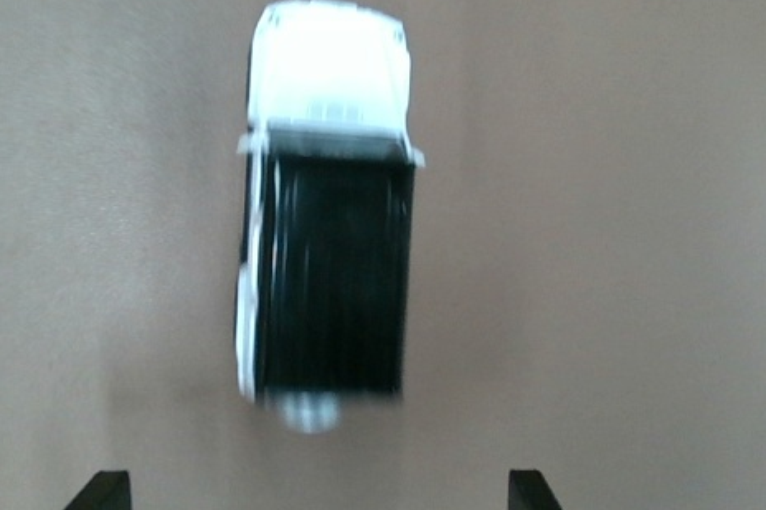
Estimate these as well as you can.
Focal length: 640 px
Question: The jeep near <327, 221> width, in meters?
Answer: 0.038 meters

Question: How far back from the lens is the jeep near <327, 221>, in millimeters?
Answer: 143 millimeters

